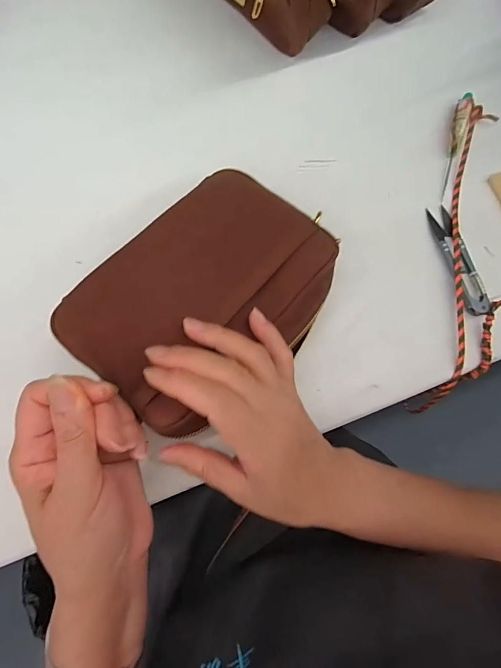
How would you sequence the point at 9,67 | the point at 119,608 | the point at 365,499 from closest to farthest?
1. the point at 119,608
2. the point at 365,499
3. the point at 9,67

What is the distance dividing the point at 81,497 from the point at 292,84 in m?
0.411

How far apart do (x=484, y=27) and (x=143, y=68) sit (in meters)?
0.374

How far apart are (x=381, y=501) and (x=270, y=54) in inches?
16.68

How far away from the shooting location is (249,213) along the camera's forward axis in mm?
284

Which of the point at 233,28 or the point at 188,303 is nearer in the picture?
the point at 188,303

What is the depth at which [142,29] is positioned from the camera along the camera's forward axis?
41.3 centimetres

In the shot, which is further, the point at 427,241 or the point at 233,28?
the point at 233,28

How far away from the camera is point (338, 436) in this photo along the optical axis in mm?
546

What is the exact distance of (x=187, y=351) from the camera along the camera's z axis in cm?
23.2

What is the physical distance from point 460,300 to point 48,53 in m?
0.489

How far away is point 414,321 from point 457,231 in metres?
0.089

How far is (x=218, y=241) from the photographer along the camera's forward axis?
0.899 ft

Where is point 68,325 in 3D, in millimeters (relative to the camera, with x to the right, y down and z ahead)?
(-120, -7, 248)

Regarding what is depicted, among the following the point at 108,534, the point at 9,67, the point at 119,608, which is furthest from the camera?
the point at 9,67

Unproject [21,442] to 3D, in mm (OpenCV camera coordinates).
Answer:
(-123, 57, 205)

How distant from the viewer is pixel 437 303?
0.335 m

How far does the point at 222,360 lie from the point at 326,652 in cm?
17.3

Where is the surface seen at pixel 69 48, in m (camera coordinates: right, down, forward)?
(-0.202, -0.318, 0.406)

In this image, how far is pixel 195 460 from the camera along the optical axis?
0.234 metres

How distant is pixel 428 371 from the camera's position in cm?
32.6

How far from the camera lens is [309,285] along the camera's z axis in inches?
10.75
